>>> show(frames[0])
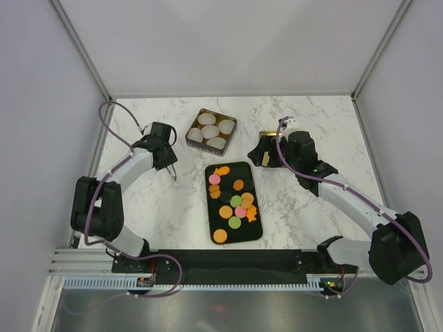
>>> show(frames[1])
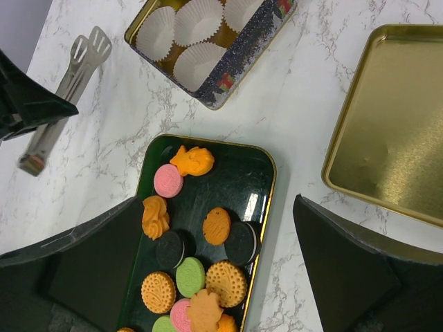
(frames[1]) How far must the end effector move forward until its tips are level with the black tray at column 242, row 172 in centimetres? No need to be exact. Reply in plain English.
About 12 cm.
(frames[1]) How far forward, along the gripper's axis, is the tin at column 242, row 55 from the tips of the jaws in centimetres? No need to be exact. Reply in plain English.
I'd say 22 cm.
